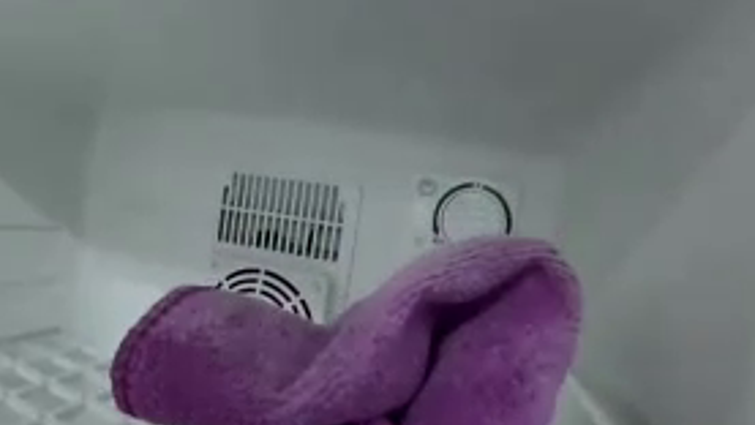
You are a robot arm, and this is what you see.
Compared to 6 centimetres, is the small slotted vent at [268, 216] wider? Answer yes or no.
No.
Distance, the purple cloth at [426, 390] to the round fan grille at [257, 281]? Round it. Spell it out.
Eighteen centimetres.
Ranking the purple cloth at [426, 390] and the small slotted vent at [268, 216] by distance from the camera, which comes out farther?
The small slotted vent.
